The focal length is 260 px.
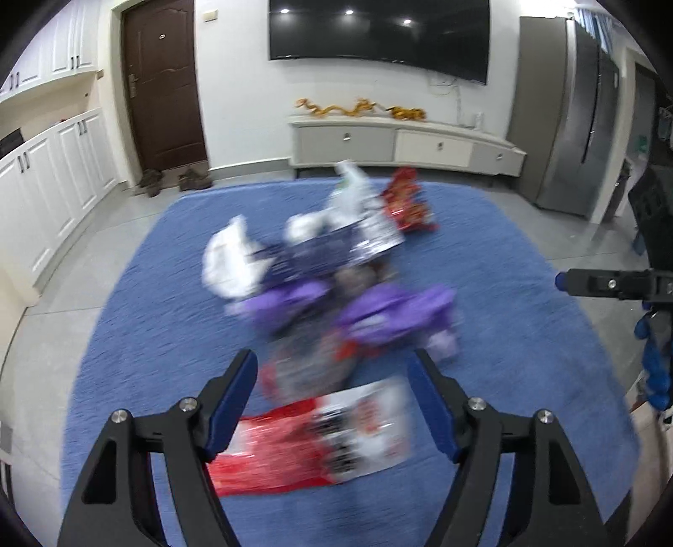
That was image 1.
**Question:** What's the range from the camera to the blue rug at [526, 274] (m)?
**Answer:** 0.285 m

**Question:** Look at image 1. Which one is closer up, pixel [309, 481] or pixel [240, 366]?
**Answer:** pixel [240, 366]

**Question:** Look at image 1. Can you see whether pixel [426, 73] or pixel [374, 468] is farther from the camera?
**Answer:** pixel [426, 73]

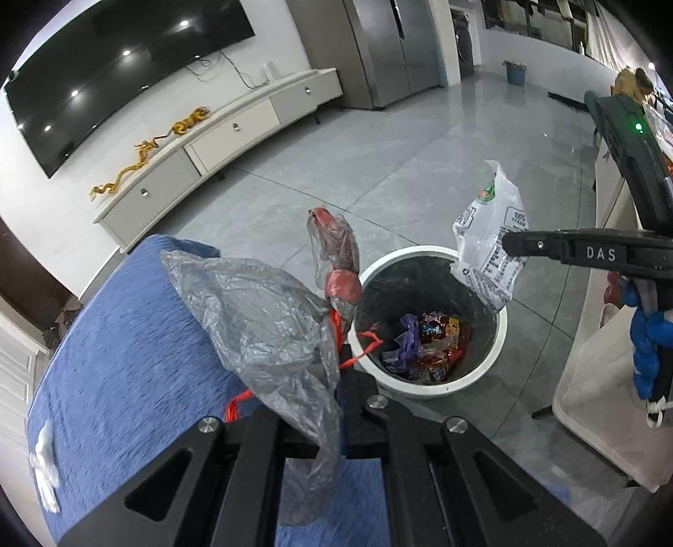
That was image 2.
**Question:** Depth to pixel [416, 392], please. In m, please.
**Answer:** 0.292 m

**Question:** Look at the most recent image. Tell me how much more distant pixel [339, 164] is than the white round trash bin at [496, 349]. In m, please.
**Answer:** 0.860 m

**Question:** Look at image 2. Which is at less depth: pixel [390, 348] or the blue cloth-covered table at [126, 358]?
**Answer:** the blue cloth-covered table at [126, 358]

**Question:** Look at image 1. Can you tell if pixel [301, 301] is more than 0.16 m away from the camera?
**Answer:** yes

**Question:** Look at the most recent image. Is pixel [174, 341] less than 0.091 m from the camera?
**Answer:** no

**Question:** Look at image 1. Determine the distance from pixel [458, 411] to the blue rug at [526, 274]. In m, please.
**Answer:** 0.317 m

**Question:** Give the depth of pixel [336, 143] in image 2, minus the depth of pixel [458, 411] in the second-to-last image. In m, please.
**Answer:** 1.240 m

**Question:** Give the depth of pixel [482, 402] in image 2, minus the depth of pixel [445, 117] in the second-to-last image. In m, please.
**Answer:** -1.050 m

